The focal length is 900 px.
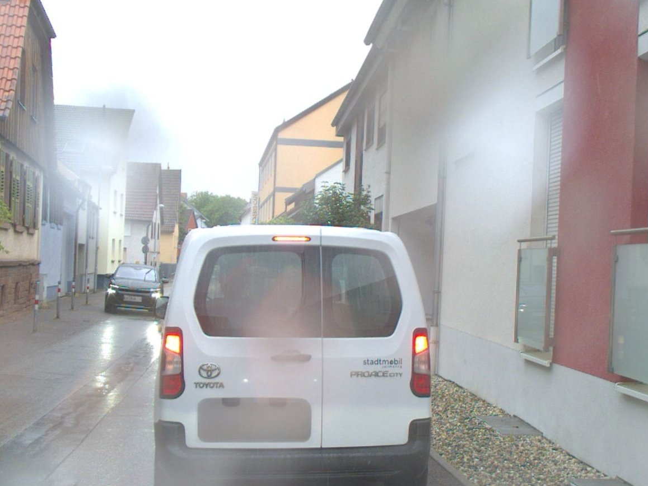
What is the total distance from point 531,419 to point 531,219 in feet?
6.56

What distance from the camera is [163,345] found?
5.42m

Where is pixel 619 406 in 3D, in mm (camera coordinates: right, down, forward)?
(2316, 1222, 7002)

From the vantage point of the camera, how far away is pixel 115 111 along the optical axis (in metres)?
59.9

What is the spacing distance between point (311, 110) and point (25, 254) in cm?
3197

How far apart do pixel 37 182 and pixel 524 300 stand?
19978 millimetres

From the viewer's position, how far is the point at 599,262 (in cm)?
755

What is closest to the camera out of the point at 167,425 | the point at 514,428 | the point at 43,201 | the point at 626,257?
the point at 167,425

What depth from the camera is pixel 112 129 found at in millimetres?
57304

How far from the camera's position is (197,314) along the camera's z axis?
5436 mm

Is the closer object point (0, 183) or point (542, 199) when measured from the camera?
point (542, 199)

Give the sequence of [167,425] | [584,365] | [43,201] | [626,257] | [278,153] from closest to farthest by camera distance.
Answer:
[167,425] → [626,257] → [584,365] → [43,201] → [278,153]

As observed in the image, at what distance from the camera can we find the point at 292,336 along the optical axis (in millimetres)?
5478

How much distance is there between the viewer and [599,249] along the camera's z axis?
7523 millimetres

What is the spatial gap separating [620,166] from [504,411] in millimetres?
3629

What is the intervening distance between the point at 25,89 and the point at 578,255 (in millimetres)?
18273

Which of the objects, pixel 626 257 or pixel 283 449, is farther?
pixel 626 257

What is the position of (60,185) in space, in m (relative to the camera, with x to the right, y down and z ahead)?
(-10.28, -2.13, 35.66)

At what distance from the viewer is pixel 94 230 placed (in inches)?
1970

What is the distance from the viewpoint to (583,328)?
7.80 meters

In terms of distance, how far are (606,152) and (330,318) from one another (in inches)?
130

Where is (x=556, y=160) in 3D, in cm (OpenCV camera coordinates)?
(241, -81, 930)

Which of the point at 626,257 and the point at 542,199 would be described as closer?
the point at 626,257
